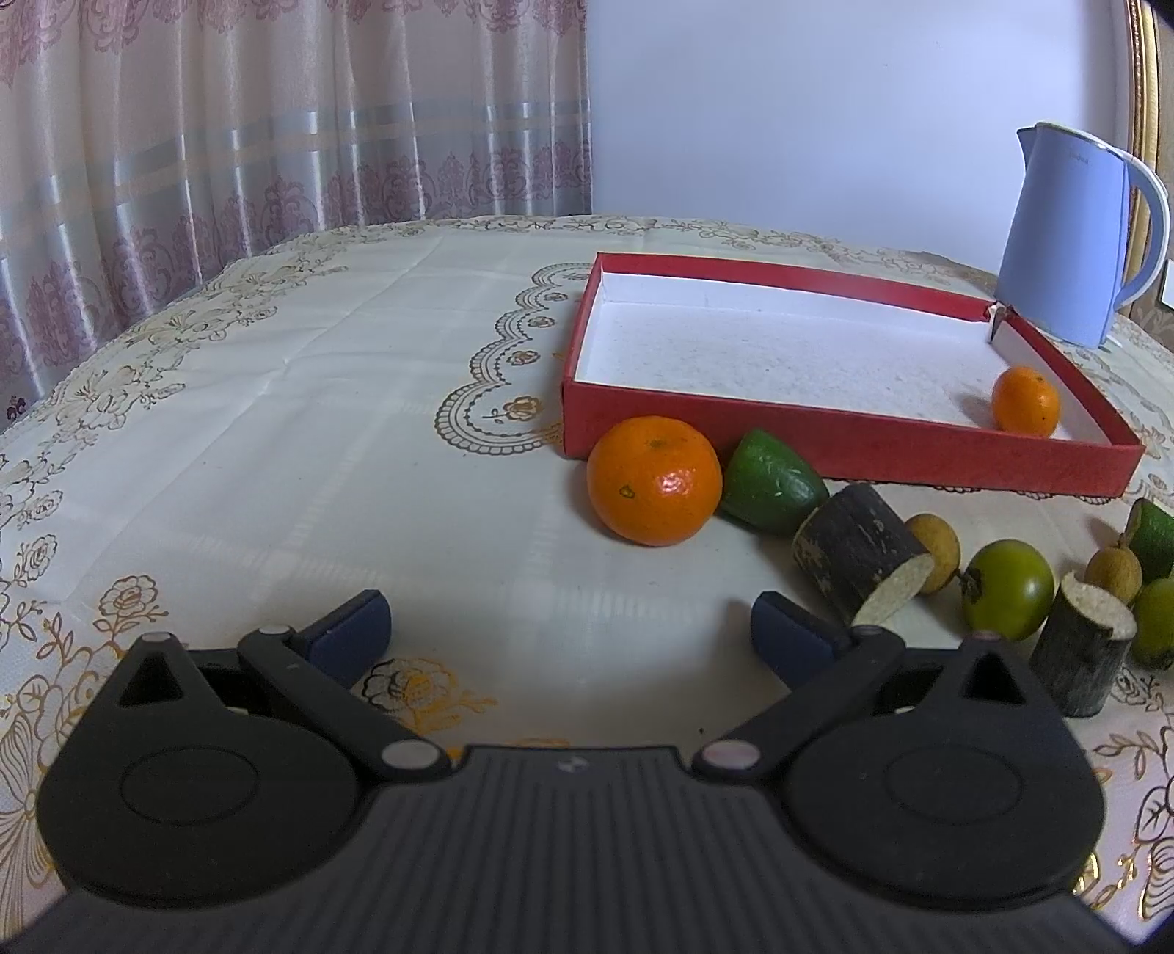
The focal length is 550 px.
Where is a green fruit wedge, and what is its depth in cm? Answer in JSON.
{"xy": [771, 481], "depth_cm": 16.7}
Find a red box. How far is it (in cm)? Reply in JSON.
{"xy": [843, 444], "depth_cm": 18.9}
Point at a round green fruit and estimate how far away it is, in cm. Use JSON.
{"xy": [1010, 599], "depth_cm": 12.0}
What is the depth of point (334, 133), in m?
0.717
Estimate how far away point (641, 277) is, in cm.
33.9
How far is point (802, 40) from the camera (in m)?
0.790
